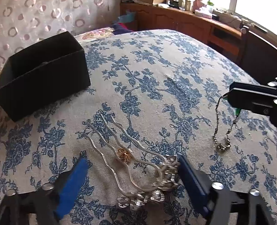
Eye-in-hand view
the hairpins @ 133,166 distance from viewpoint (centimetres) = 11.9
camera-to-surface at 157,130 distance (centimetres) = 14.5
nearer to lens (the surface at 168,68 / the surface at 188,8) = surface at 168,68
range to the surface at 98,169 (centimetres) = 11.5
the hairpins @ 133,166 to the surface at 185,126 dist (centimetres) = 7.2
